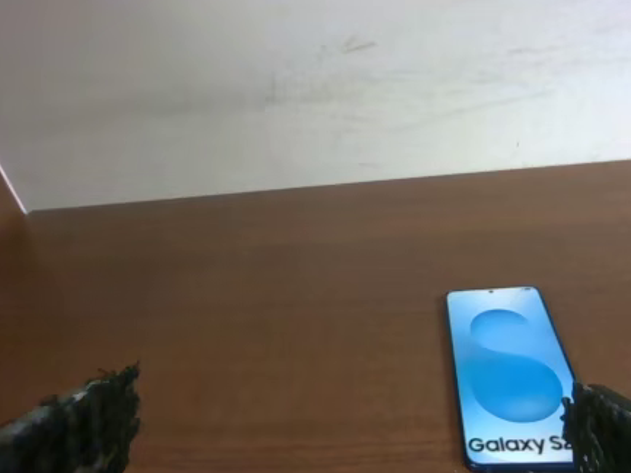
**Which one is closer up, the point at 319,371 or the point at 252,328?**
point at 319,371

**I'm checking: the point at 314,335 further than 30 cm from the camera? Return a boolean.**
true

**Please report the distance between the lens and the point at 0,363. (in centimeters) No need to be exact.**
43

